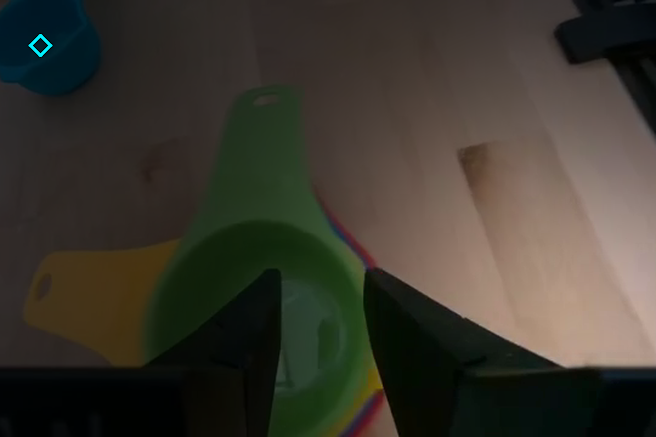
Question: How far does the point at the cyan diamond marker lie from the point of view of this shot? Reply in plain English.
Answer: From the look of it, the point at the cyan diamond marker is 26.1 centimetres from the camera.

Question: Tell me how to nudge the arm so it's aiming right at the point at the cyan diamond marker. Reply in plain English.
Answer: In its own frame, the gripper should go toward the point at the cyan diamond marker by 17.7 centimetres to the left and 7.8 centimetres up.

